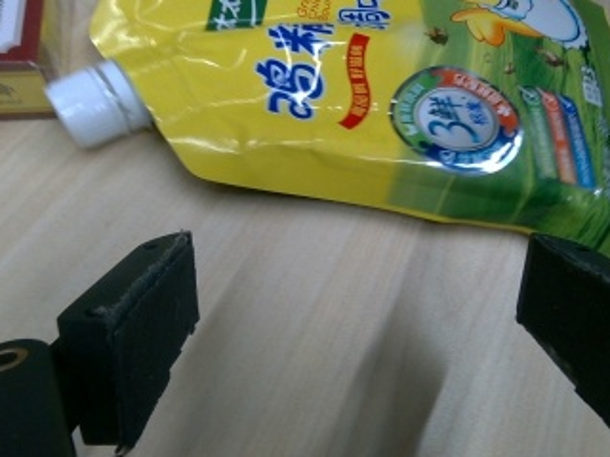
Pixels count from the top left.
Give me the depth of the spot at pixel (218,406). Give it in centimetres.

10.6

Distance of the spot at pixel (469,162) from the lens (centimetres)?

12.3

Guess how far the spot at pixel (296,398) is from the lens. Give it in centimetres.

10.9

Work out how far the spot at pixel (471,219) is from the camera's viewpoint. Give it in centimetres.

13.2

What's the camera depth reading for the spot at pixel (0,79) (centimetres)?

11.9

